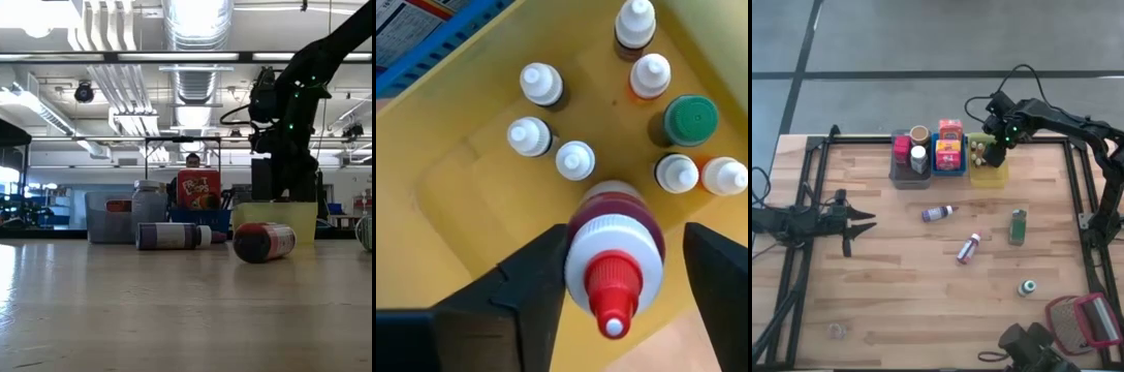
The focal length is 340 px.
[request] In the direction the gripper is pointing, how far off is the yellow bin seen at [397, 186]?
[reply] About 7.0 centimetres
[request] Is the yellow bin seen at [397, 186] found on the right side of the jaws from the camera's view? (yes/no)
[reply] No
